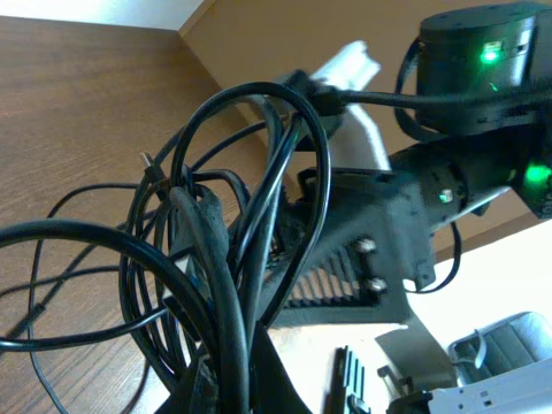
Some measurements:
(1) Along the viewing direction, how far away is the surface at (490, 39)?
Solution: 0.197 m.
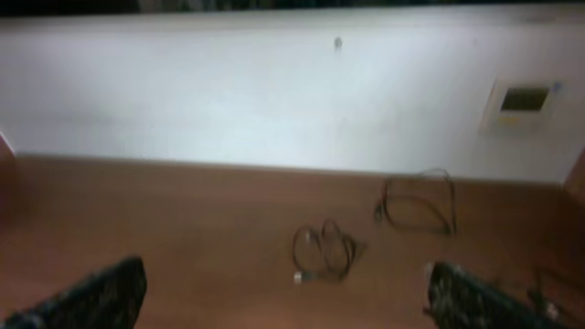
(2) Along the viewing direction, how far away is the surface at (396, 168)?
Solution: 0.793 m.
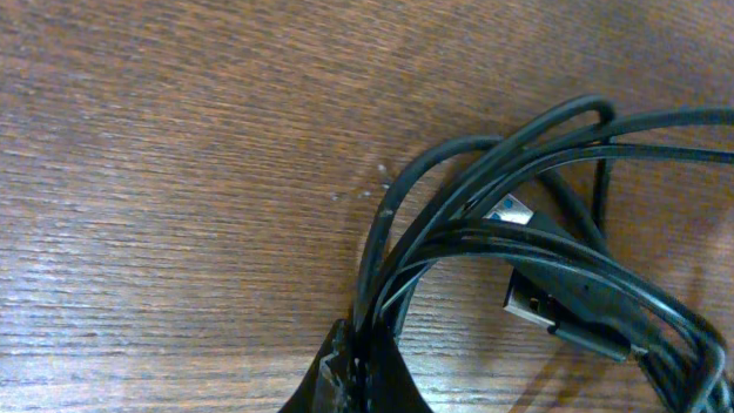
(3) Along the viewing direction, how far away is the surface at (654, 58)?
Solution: 0.108 m.
